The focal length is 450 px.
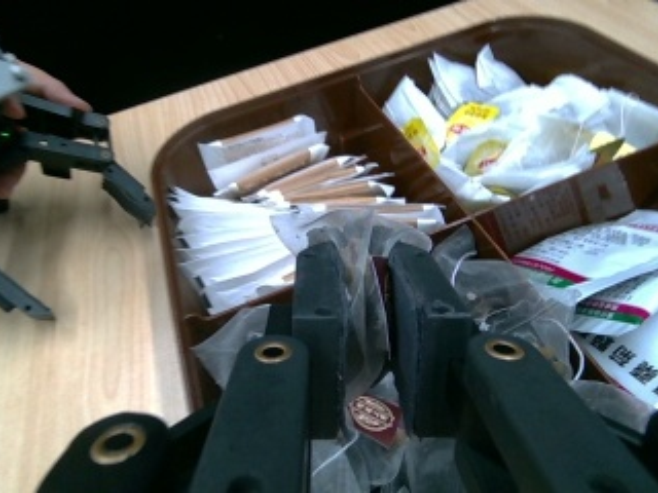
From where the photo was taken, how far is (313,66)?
39.0cm

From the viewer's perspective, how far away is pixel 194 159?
0.816 feet

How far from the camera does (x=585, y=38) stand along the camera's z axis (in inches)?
9.85

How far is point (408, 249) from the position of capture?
0.099 metres

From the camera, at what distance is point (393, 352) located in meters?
0.093

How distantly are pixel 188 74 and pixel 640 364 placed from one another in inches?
45.12

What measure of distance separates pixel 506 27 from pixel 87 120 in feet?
0.855

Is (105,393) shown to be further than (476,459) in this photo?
Yes

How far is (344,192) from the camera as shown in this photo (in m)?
0.220

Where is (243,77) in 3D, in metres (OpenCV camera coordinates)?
(-0.076, -0.151, 0.395)

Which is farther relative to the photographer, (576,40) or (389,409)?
(576,40)

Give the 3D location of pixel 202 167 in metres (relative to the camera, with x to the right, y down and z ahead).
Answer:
(-0.072, -0.045, 0.253)

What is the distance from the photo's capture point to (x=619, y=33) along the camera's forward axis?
357 millimetres

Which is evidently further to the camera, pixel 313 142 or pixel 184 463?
pixel 313 142

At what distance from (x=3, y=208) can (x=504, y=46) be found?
362mm

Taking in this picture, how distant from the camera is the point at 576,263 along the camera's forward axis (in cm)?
18.4

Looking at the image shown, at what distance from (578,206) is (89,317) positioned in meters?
0.265
